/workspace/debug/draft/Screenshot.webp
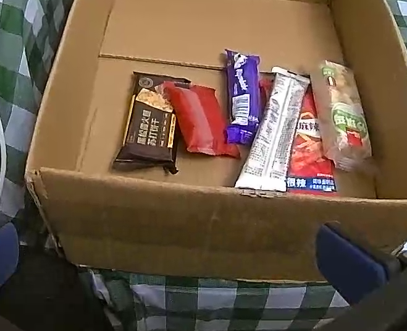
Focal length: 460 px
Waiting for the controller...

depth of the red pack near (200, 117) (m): 0.40
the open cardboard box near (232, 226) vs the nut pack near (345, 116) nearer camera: open cardboard box
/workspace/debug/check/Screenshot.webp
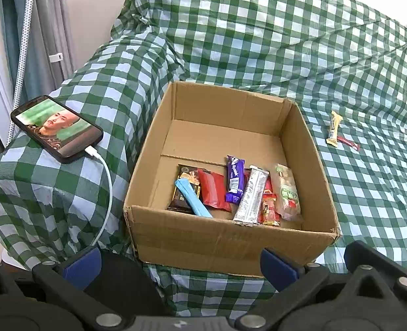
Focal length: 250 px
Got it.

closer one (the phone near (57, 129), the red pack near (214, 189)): phone
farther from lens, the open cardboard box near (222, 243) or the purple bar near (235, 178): purple bar
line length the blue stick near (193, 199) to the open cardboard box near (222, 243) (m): 0.10
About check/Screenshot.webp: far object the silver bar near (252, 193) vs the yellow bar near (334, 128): yellow bar
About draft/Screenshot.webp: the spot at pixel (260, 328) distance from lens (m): 0.44
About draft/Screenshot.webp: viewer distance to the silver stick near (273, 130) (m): 0.40
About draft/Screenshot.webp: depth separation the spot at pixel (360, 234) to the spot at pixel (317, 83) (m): 0.13
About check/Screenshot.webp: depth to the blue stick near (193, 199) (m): 0.38
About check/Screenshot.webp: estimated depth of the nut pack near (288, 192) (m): 0.41
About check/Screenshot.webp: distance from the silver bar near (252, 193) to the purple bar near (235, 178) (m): 0.04
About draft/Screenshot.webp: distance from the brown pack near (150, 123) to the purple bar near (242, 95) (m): 0.09
